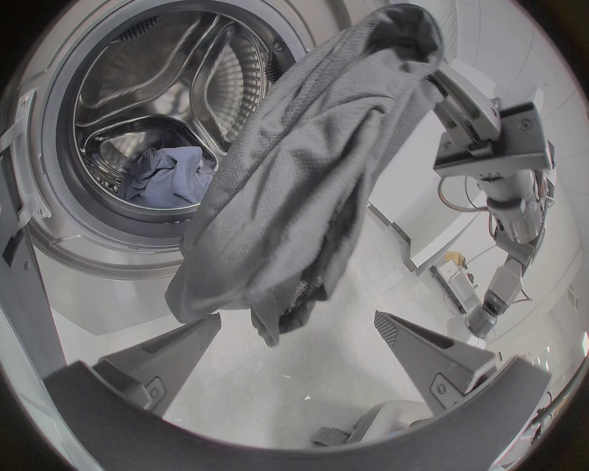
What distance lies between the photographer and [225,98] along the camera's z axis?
320mm

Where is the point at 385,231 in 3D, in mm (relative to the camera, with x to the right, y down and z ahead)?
(1254, -52, 2018)

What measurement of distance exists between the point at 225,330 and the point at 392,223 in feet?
8.458

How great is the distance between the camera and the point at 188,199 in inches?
11.43

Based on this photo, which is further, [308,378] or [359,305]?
[359,305]

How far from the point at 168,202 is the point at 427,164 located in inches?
104.99

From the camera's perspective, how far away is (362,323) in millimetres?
699

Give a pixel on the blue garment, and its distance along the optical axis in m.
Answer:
[166, 177], 0.271 m

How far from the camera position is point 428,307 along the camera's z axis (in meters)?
1.208

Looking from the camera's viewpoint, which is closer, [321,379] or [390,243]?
[321,379]

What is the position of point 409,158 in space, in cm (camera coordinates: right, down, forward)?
(161.3, -107.6, 178.1)

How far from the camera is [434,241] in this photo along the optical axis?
4.315 feet

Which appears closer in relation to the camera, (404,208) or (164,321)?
(164,321)

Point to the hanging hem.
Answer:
[269, 319]

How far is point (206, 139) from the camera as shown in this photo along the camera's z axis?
0.372m

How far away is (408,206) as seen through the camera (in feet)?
6.675

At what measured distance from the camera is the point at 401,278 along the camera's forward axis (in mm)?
1288

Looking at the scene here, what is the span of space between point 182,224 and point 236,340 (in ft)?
1.252

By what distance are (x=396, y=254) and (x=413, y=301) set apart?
25.50 inches
